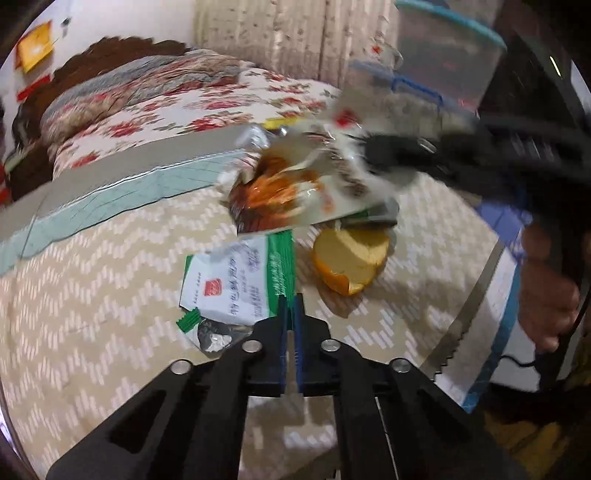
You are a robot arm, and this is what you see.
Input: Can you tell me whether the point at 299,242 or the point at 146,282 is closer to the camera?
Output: the point at 146,282
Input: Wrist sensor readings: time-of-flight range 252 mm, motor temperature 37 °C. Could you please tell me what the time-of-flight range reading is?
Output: The time-of-flight range reading is 252 mm.
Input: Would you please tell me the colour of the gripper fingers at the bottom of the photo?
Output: They are black.
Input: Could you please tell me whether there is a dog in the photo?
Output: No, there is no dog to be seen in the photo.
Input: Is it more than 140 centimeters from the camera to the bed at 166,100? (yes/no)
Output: no
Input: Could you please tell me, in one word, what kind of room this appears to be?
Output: Bedroom
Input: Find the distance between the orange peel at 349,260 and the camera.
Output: 17 centimeters
